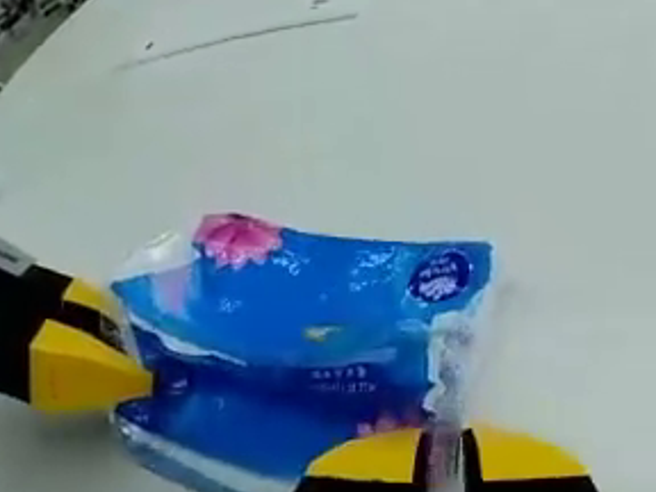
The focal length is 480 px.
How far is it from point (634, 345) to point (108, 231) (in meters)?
0.27

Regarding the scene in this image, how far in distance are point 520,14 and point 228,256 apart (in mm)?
211

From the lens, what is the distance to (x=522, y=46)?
8.83 inches

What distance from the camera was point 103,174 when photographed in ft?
1.02

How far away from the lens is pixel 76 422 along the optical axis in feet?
0.65

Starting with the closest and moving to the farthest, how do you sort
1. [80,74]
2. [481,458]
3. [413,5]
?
[481,458] → [413,5] → [80,74]

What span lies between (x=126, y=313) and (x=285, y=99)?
15.9cm

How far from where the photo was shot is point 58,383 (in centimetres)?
14.4

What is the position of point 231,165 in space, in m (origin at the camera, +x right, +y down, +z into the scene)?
(-0.053, -0.042, 0.254)

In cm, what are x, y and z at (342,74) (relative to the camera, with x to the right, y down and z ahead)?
(0.6, -9.9, 26.6)

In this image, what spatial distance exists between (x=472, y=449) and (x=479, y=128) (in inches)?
5.90

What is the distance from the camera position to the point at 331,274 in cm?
17.5

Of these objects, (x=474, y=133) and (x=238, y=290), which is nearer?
(x=238, y=290)

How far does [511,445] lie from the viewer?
92 mm

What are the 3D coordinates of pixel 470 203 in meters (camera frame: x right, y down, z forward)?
(0.055, -0.016, 0.180)

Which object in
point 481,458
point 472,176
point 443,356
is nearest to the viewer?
point 481,458

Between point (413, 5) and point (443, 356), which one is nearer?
point (443, 356)

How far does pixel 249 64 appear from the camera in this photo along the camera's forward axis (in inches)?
12.48

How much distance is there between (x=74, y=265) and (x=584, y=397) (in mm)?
273

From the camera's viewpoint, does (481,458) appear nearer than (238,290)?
Yes

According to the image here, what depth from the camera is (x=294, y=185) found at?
225mm

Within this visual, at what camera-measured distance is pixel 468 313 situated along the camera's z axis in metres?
0.14

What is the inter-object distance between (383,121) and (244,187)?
0.250ft
